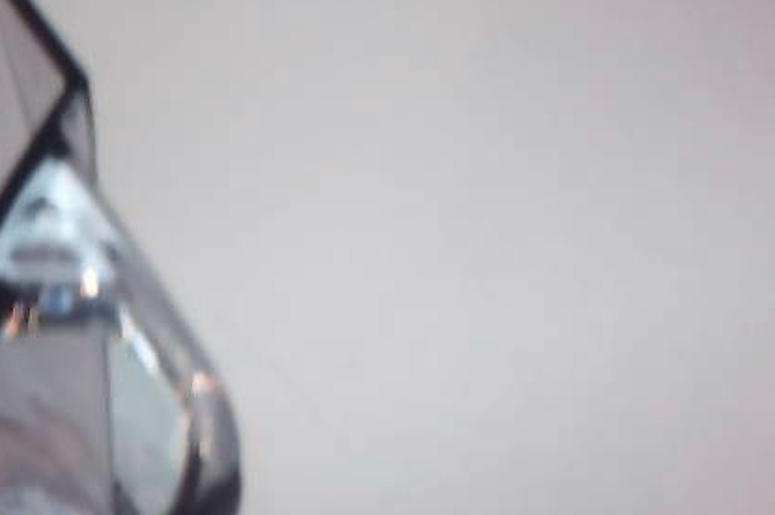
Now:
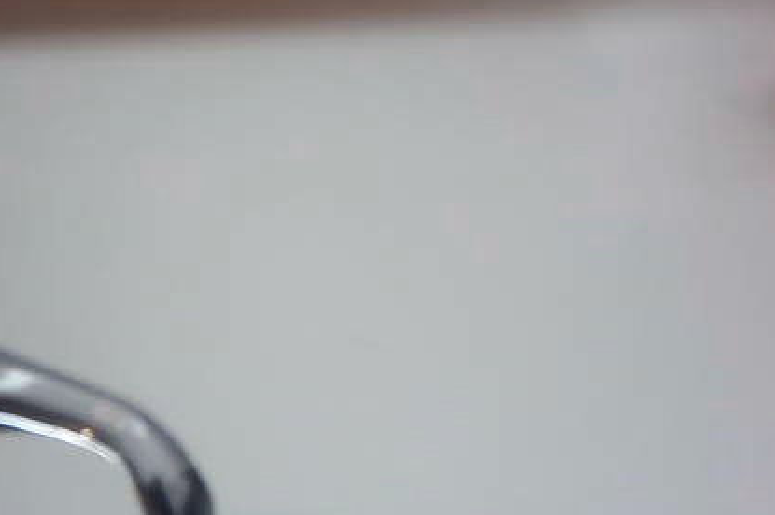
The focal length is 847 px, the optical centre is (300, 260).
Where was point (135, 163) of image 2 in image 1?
out of view
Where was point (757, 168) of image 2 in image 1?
out of view
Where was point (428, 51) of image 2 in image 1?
out of view
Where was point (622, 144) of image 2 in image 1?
out of view
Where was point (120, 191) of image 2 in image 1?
out of view
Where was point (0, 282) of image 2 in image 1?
out of view
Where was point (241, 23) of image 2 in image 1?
out of view
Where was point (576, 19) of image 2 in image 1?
out of view
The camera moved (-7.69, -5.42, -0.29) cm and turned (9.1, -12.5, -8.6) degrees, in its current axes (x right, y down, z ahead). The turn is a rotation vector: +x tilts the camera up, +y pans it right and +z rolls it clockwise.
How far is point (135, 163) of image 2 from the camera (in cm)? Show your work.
In image 1: out of view, so can't triangulate
Estimated depth ≈ 36.6 cm
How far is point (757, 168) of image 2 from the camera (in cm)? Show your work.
In image 1: out of view, so can't triangulate
Estimated depth ≈ 36.3 cm
